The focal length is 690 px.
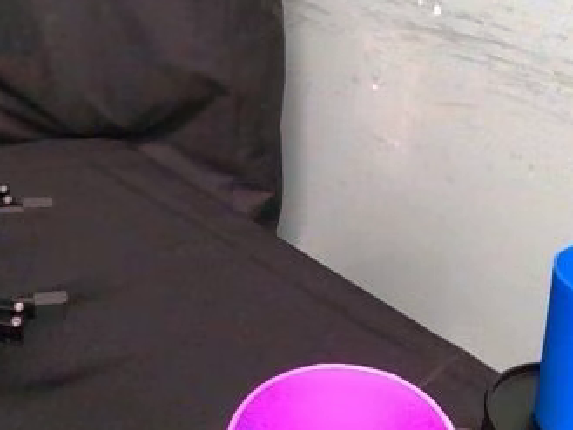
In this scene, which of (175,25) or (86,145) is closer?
(175,25)

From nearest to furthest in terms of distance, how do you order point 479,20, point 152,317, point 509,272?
point 152,317
point 479,20
point 509,272

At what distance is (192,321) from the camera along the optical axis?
1.773ft

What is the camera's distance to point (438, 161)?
2.787ft

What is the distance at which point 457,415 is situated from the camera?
459 millimetres

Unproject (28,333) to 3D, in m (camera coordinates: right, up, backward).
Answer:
(-0.195, -0.090, -0.515)

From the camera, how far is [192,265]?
0.616 m

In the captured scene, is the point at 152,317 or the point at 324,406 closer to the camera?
the point at 324,406

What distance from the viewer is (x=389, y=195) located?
3.058 ft

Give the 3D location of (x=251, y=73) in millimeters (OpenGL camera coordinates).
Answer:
(-43, 174, -856)

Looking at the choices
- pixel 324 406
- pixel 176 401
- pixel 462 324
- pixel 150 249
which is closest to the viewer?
pixel 324 406

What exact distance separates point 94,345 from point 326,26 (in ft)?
1.963

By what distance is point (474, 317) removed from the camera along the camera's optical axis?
86.7 cm

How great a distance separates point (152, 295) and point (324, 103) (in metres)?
0.504

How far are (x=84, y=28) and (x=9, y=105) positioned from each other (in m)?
0.127

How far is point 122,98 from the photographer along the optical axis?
0.821 meters

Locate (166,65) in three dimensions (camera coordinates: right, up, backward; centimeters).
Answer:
(-14.0, 17.5, -80.8)

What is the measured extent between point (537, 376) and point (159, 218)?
17.05 inches

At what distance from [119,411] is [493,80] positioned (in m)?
0.536

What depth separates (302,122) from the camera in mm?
1040

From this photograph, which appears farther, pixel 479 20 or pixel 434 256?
pixel 434 256

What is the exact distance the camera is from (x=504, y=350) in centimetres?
84.3

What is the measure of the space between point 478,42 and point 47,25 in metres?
0.473
